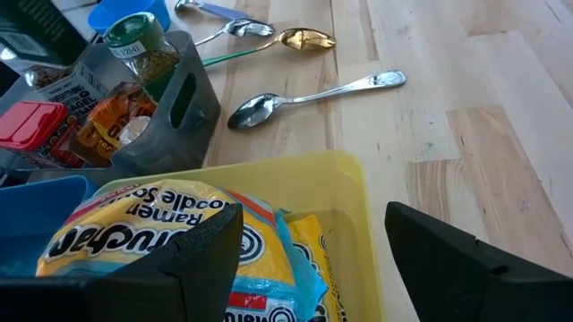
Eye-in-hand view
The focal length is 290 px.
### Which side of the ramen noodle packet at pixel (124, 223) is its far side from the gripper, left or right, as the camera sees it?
left

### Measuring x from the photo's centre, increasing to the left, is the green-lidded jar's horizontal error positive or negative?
positive

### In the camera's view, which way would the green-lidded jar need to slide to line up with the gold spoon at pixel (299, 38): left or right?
right

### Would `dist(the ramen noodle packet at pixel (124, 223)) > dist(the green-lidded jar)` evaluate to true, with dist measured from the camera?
no

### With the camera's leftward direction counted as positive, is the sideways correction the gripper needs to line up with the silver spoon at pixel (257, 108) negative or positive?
positive

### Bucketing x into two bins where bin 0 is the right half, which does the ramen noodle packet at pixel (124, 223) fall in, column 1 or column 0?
column 1

